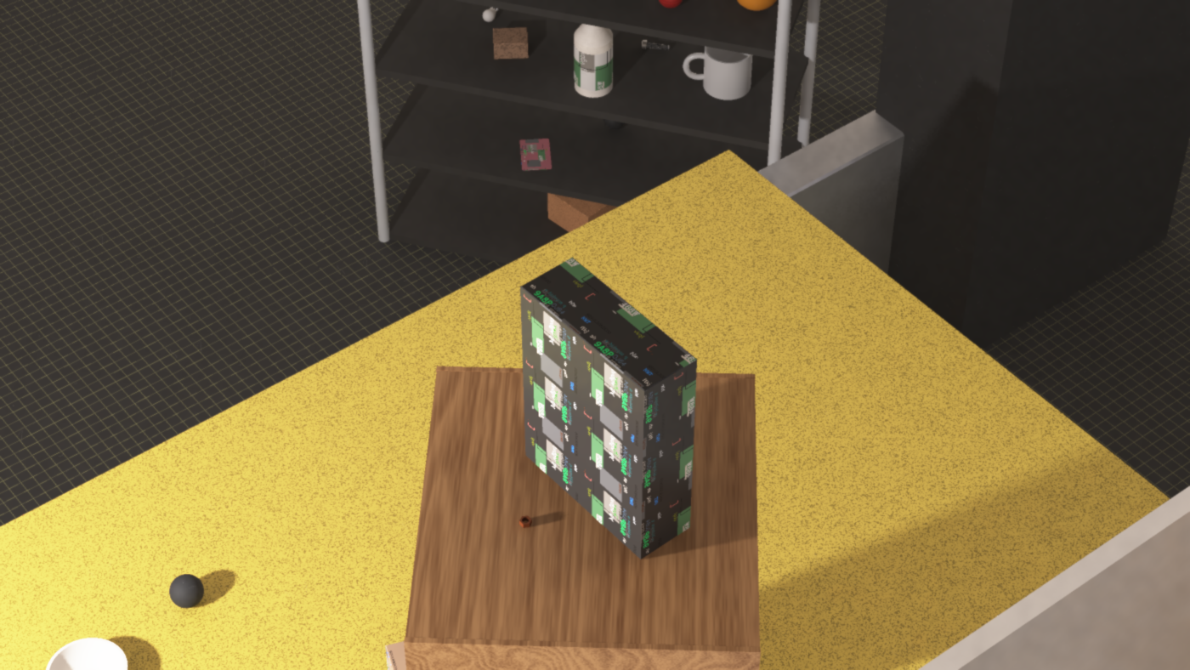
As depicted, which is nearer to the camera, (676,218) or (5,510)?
(676,218)

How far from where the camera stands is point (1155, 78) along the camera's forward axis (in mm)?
4007

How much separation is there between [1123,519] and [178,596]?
44.11 inches

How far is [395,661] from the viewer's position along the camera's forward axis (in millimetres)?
2411

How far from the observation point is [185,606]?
2.664 metres

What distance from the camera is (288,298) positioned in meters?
4.275

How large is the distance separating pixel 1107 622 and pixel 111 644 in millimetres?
1144

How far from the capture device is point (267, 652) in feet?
8.648

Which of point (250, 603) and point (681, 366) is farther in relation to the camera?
point (250, 603)

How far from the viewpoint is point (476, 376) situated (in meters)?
2.183

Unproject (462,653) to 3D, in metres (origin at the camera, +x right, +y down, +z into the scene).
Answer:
(-0.112, 0.270, 1.967)

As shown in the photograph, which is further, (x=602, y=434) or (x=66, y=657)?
(x=66, y=657)

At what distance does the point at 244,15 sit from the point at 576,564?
3.086 m

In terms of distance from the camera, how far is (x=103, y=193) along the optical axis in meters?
4.485

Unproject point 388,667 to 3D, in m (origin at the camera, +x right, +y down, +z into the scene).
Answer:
(-0.217, 0.349, 2.437)

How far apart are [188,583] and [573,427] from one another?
2.679 ft

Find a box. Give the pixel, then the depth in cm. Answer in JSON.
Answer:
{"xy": [608, 405], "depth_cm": 193.6}

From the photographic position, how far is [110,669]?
8.563 feet
